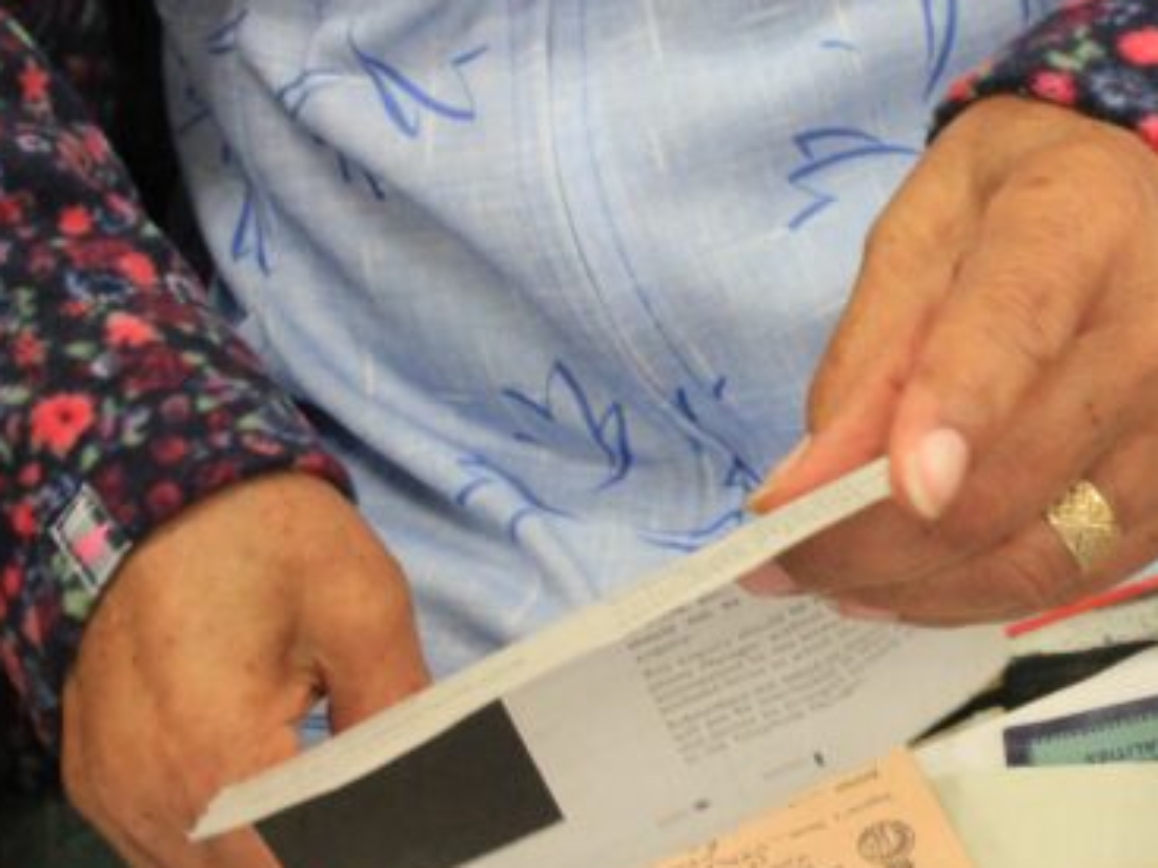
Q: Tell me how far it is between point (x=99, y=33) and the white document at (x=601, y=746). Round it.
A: 35 cm
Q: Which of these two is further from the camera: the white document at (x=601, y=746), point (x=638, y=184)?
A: Point (x=638, y=184)
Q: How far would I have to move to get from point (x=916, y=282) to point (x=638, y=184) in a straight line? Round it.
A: 15 cm
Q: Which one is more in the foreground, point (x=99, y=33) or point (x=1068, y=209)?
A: Point (x=1068, y=209)
